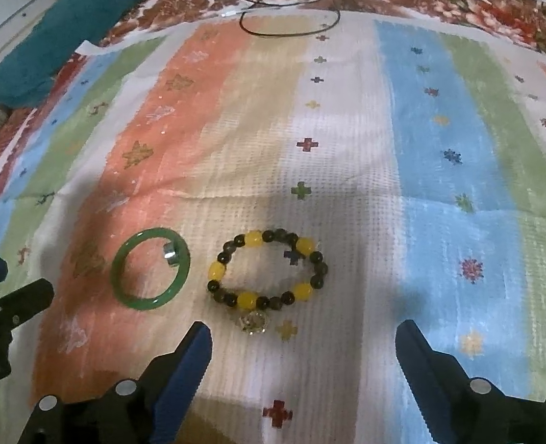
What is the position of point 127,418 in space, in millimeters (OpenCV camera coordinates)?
(-41, 50, 61)

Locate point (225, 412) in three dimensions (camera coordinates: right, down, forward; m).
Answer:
(-0.036, 0.126, 0.173)

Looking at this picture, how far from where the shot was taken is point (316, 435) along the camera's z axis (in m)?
0.155

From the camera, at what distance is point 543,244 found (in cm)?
19.0

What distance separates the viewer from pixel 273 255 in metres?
0.227

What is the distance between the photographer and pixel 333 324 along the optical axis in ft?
0.630

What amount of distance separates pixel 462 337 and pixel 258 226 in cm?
17.7

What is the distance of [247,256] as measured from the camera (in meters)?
0.230

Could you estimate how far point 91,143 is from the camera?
0.343 metres

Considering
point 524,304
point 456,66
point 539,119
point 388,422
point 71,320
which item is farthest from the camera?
point 456,66

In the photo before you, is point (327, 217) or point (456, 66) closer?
point (327, 217)

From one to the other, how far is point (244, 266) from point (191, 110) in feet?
0.709

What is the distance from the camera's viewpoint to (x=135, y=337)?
8.15 inches

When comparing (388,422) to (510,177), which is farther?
(510,177)

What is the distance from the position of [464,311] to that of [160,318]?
229 millimetres

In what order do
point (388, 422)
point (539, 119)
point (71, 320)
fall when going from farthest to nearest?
point (539, 119)
point (71, 320)
point (388, 422)

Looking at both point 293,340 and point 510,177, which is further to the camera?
point 510,177

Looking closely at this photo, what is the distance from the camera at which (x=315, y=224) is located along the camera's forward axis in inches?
9.18

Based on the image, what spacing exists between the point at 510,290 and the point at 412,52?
1.166 ft

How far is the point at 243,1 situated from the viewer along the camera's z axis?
1.689 feet

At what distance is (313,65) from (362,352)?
0.339m

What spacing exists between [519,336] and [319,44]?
1.405 feet

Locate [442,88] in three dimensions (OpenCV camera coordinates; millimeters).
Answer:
(204, -174, 309)
